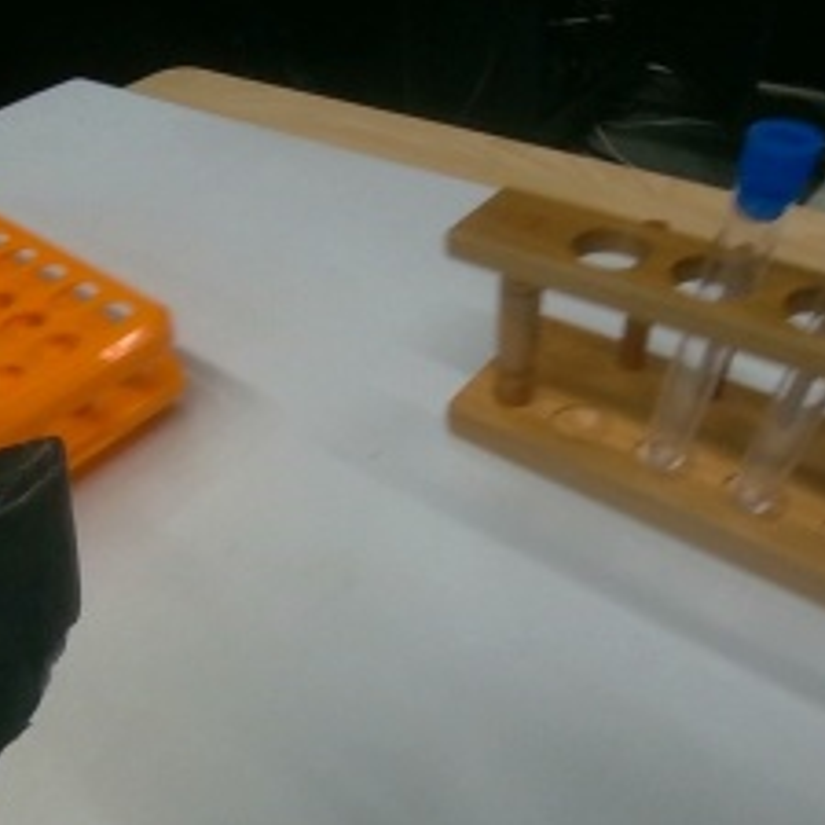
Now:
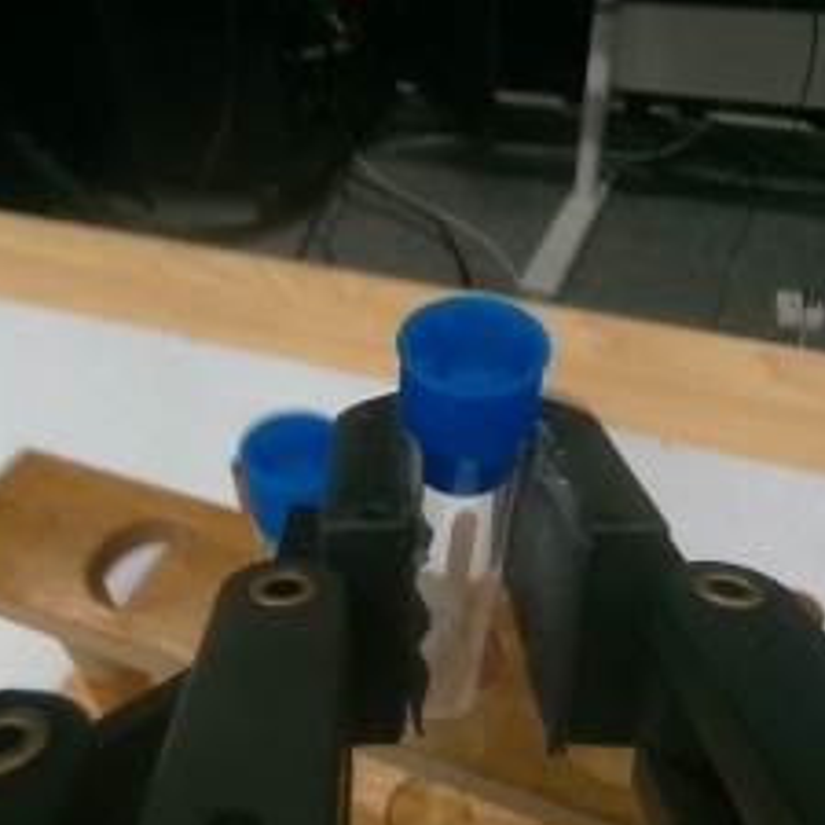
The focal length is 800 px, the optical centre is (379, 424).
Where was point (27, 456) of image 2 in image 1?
[510, 190]
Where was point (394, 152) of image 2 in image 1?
[635, 129]
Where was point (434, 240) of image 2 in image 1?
hidden
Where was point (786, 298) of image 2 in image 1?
out of view
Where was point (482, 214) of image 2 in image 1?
hidden
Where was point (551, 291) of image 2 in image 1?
hidden
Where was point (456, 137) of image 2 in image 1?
[703, 121]
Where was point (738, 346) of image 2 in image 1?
out of view
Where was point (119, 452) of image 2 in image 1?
hidden
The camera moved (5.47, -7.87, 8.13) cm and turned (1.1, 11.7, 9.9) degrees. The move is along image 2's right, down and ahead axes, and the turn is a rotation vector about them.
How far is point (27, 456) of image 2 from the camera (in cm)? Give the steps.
Match in image 1: (510, 190)
Lens distortion: small
Without the rotation = (510, 190) rotated by (-1.1, -11.7, -9.9) degrees = (306, 203)
Shift in x = 306 - 27 = 279 px
Pixels from centre = 306 - 379 = -73 px
Depth = (focal length · move right - pixels from centre · move ahead) / shift = (800 · 5.47 - (-73) · 8.13) / 279 = (4376 - (-593.49)) / 279 = 4969.49 / 279 = 17.8 cm
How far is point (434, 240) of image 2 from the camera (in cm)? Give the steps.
Match in image 1: hidden, so can't triangulate
Depth ≈ 161.3 cm
